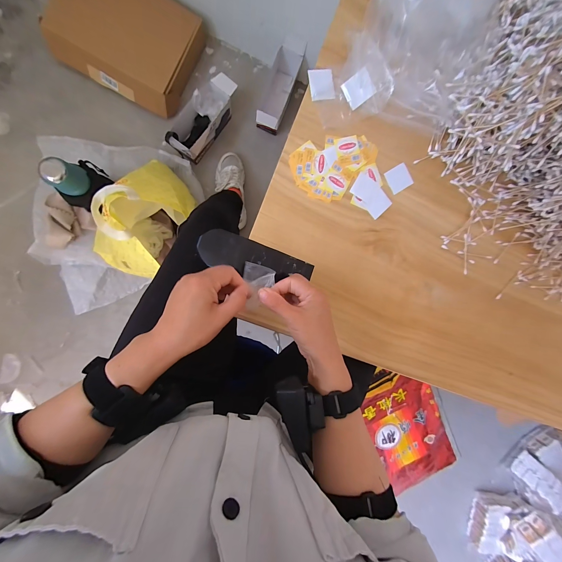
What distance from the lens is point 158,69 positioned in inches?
28.67

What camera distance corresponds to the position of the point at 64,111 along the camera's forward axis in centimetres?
80.1

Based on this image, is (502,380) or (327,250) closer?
(327,250)

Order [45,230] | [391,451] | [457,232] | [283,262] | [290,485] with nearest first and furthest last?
[290,485], [283,262], [457,232], [45,230], [391,451]

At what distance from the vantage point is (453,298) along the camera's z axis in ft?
1.446

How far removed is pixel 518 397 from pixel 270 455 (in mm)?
540

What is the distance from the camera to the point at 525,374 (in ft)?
1.550

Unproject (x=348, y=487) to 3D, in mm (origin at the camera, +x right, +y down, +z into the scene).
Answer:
(68, 208, 248)

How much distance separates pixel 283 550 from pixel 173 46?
108.9 centimetres

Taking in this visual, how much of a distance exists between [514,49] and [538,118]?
0.110 meters

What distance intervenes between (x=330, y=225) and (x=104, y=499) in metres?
0.373

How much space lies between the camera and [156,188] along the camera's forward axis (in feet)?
1.993

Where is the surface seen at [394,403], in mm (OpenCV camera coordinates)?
(468, 504, 1015)

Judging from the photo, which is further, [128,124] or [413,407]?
[413,407]

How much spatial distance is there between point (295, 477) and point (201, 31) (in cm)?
115.9

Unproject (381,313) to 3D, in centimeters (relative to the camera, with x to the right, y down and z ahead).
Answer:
(17.0, 5.6, 41.7)

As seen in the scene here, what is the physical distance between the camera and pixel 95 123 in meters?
0.818

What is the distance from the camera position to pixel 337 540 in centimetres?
16.4

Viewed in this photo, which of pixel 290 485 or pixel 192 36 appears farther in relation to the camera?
pixel 192 36

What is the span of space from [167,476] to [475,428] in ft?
4.512

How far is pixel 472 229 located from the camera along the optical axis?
0.439 m

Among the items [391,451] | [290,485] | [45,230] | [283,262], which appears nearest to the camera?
[290,485]

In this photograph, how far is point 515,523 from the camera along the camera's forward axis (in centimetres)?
101.5
